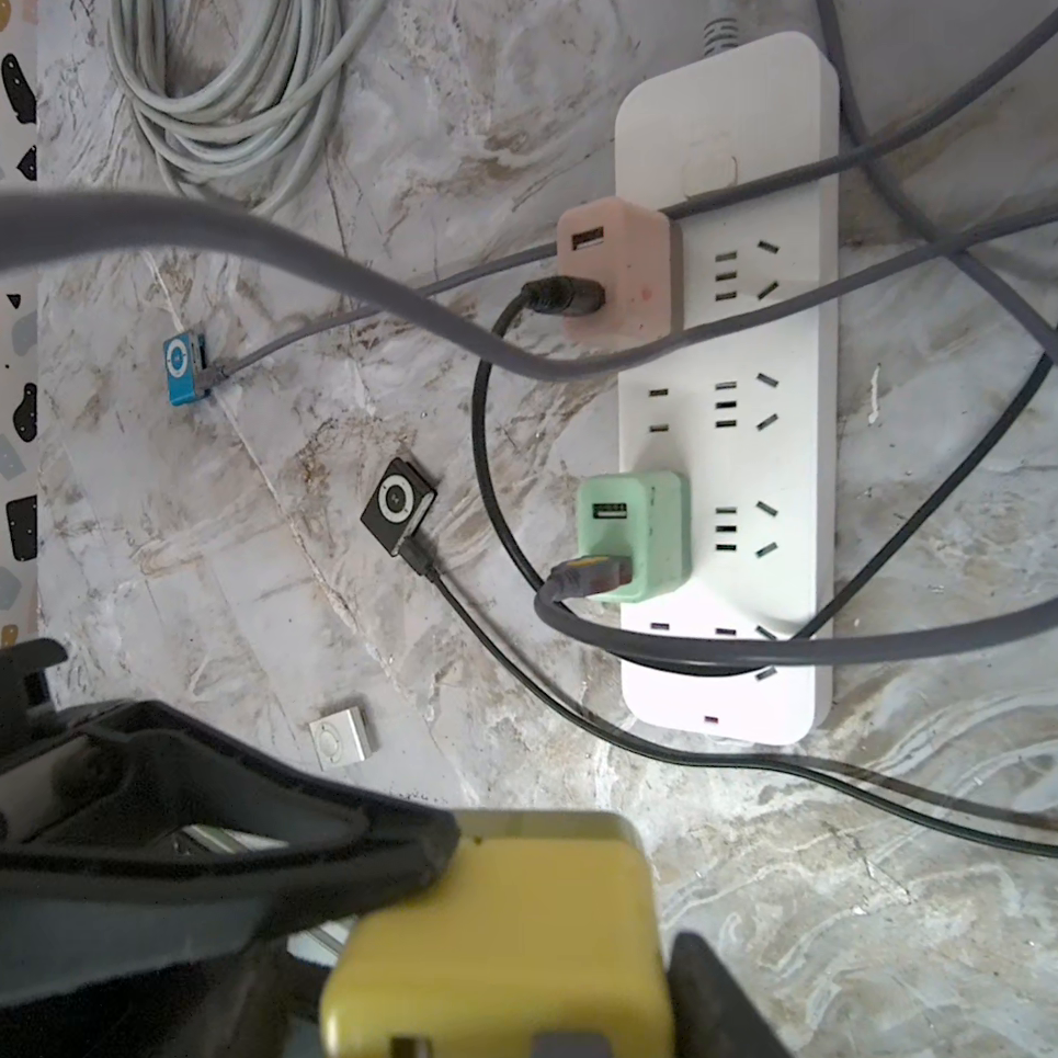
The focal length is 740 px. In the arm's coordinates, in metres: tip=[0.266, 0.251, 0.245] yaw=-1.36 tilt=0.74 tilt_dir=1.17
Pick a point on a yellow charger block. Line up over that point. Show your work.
Yellow charger block: pixel (520, 952)
Spot straight below the gripper: (823, 682)
Error right in the image ≈ 0.007 m, ignoring height (the point only appears left of the landing spot because of the viewpoint)
Error up in the image ≈ 0.006 m, ignoring height (the point only appears below the landing spot because of the viewpoint)
Image right, in the arm's axes = (cos(yaw), sin(yaw)) = (cos(-1.36), sin(-1.36)) = (0.209, -0.978)
Image up, in the arm's axes = (-sin(yaw), cos(yaw)) = (0.978, 0.209)
Move = error right × image right + error up × image up = 0.007 × (0.209, -0.978) + 0.006 × (0.978, 0.209) = (0.007, -0.006) m
Goal = tip + move = (0.266, 0.251) + (0.007, -0.006) = (0.273, 0.245) m
Distance to move = √(0.007² + (-0.006)²) = 0.009 m
Lined up before moving (within 0.02 m)? 0.009 < 0.02, so yes
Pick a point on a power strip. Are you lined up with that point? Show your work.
Power strip: pixel (731, 408)
Spot straight below the gripper: (823, 682)
Error right in the image ≈ -0.032 m
Error up in the image ≈ 0.090 m
Image right, in the arm's axes = (cos(yaw), sin(yaw)) = (cos(-1.36), sin(-1.36)) = (0.209, -0.978)
Image up, in the arm's axes = (-sin(yaw), cos(yaw)) = (0.978, 0.209)
Move = error right × image right + error up × image up = -0.032 × (0.209, -0.978) + 0.090 × (0.978, 0.209) = (0.081, 0.050) m
Goal = tip + move = (0.266, 0.251) + (0.081, 0.050) = (0.347, 0.301) m
Distance to move = √(0.081² + 0.050²) = 0.095 m
Lined up (within 0.02 m)? 0.095 ≥ 0.02, so no
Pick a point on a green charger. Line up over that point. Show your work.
Green charger: pixel (629, 509)
Spot straight below the gripper: (823, 682)
Error right in the image ≈ -0.050 m
Error up in the image ≈ 0.056 m
Image right, in the arm's axes = (cos(yaw), sin(yaw)) = (cos(-1.36), sin(-1.36)) = (0.209, -0.978)
Image up, in the arm's axes = (-sin(yaw), cos(yaw)) = (0.978, 0.209)
Move = error right × image right + error up × image up = -0.050 × (0.209, -0.978) + 0.056 × (0.978, 0.209) = (0.044, 0.061) m
Goal = tip + move = (0.266, 0.251) + (0.044, 0.061) = (0.310, 0.312) m
Distance to move = √(0.044² + 0.061²) = 0.075 m
Lined up before moving (within 0.02 m)? 0.075 ≥ 0.02, so no
